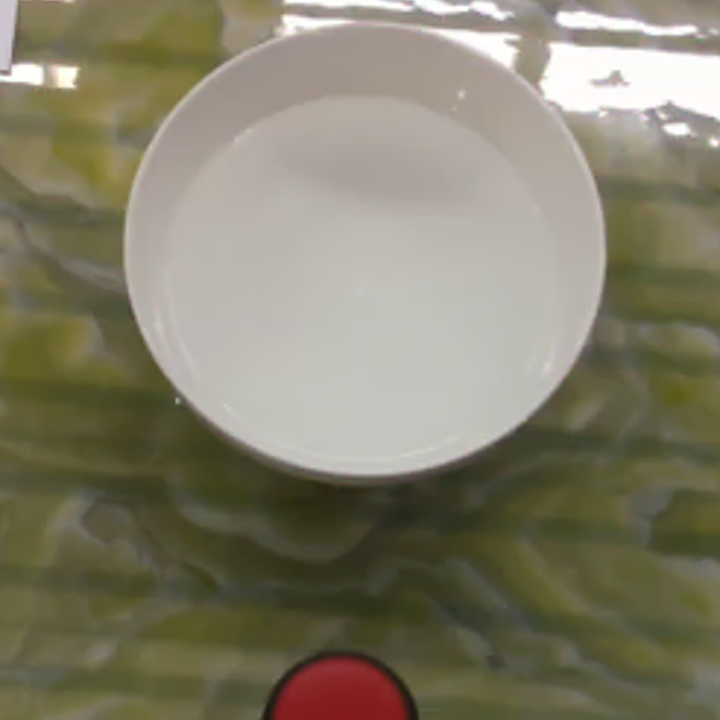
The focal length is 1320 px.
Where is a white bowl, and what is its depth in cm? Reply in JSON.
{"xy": [367, 218], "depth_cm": 56.6}
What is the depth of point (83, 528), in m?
0.554
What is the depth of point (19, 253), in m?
0.577
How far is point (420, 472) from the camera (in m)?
0.481
